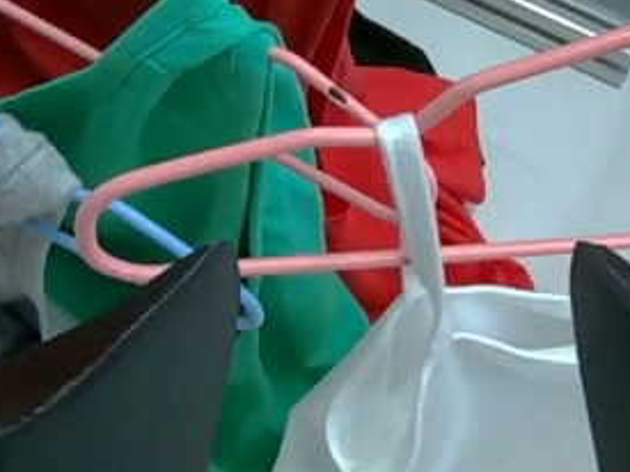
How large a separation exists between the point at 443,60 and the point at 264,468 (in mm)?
367

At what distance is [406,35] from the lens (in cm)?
68.5

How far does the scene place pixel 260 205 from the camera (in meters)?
0.312

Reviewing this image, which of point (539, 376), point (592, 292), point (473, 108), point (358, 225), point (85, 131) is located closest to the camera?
point (592, 292)

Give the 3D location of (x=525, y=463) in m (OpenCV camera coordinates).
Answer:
(0.091, 0.097, 0.387)

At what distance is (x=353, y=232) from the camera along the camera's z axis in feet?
1.774

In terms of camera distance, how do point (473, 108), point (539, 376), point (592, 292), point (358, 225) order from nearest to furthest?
point (592, 292) < point (539, 376) < point (358, 225) < point (473, 108)

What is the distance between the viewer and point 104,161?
0.287 metres

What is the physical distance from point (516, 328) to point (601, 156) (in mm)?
385

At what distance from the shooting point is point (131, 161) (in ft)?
0.929

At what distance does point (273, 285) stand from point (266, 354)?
73 millimetres

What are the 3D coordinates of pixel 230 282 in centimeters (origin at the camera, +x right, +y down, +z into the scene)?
(-1.3, 0.7, 14.5)

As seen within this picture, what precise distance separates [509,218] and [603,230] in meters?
0.070

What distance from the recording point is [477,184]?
59.7 centimetres

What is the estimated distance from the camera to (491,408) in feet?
1.135

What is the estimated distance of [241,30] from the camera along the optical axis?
0.750ft

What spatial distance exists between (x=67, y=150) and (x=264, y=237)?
0.078 metres

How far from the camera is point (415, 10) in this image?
697mm

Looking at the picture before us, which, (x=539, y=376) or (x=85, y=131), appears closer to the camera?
(x=85, y=131)

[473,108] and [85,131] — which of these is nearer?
[85,131]

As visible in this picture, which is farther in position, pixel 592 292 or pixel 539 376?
pixel 539 376

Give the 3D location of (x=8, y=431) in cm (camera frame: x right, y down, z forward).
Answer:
(-2.5, 1.6, 7.7)

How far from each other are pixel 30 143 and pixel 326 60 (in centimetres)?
20.0
